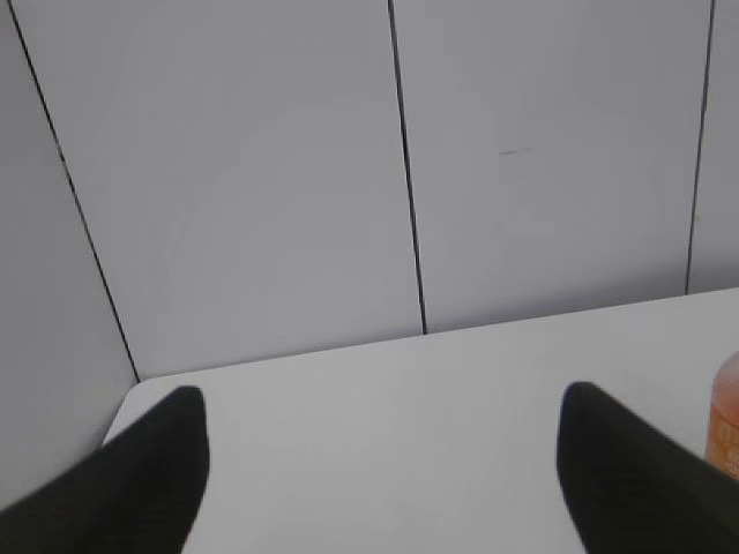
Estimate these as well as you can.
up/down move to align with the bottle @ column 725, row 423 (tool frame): down: 14 centimeters
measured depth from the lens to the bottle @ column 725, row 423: 34 centimeters
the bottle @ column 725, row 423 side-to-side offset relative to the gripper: right: 21 centimeters
